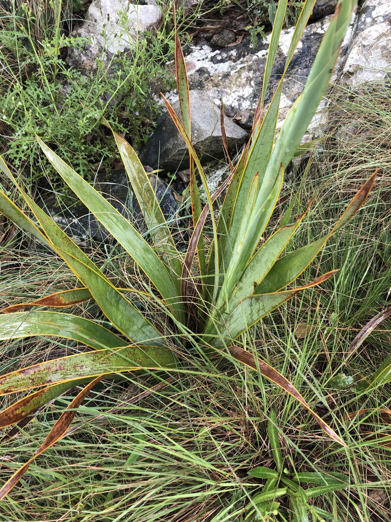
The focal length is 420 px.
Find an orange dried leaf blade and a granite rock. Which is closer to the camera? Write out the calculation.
Orange dried leaf blade: pixel (281, 383), depth ≈ 65.7 cm
Granite rock: pixel (201, 135), depth ≈ 122.4 cm
Comparison: 65.7 < 122.4
Closer to the camera: orange dried leaf blade
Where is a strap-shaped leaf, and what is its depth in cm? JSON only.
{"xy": [187, 130], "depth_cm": 76.9}
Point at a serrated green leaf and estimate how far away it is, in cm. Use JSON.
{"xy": [119, 230], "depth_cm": 80.5}
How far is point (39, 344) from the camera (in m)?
0.967
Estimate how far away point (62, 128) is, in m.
1.117
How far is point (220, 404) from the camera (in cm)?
83.0
